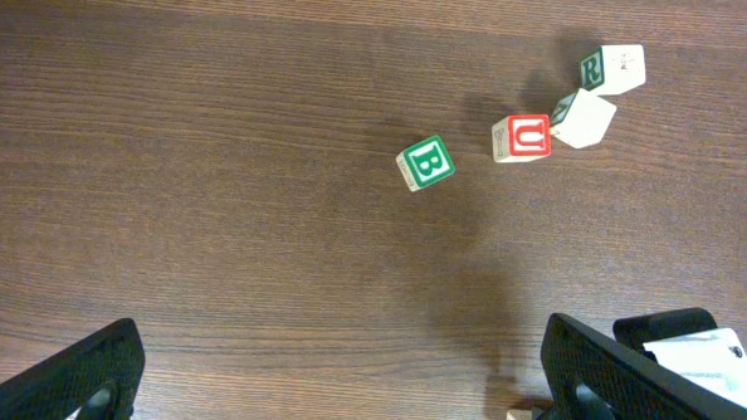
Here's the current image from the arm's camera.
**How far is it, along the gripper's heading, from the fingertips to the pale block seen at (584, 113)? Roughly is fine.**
22 cm

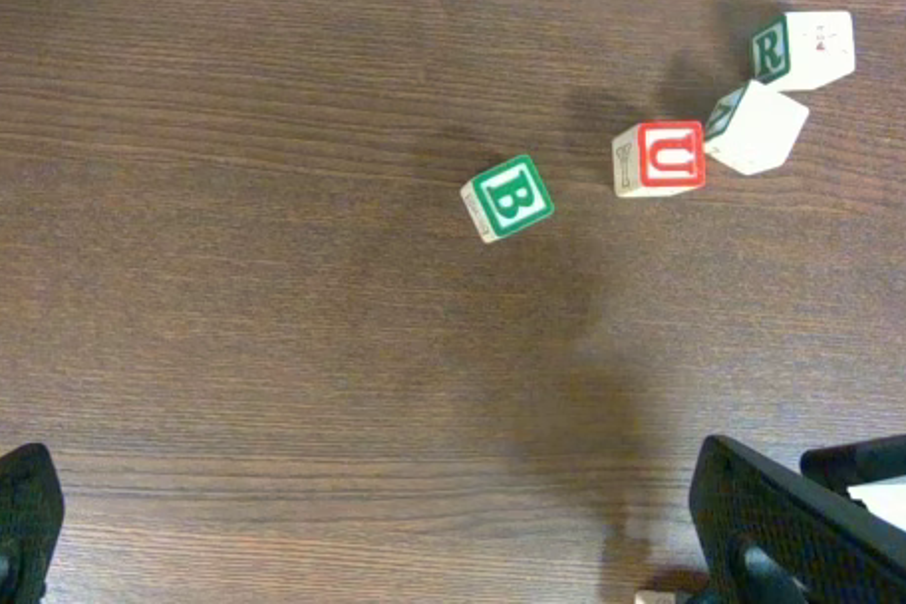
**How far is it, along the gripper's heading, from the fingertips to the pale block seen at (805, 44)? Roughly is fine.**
24 cm

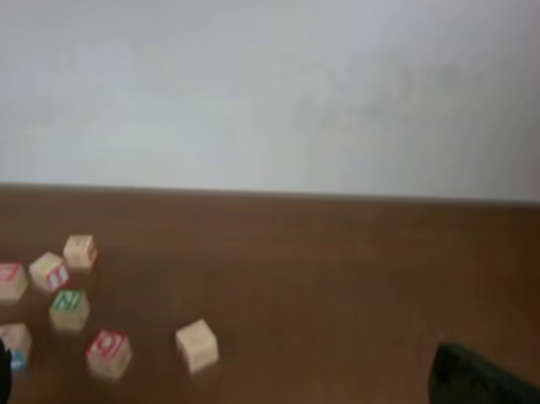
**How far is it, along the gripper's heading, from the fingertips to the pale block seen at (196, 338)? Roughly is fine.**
26 cm

